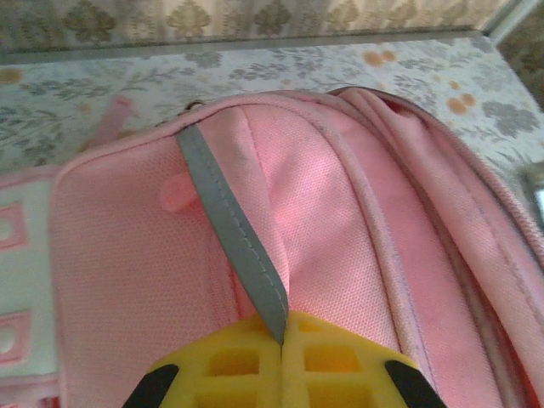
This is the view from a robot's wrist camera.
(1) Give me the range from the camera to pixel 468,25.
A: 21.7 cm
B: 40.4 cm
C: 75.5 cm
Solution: C
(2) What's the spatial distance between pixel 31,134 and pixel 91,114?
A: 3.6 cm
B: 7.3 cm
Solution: B
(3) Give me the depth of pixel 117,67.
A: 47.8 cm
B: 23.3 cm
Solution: A
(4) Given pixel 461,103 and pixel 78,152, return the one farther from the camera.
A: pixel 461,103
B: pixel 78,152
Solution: A
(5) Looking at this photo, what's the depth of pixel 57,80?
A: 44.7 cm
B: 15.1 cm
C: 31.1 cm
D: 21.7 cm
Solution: A
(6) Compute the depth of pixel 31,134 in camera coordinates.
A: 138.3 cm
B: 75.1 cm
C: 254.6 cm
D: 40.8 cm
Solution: D
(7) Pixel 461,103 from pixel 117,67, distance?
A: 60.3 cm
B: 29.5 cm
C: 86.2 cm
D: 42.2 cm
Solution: A
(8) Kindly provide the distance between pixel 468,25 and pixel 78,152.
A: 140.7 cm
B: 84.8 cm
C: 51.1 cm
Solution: B
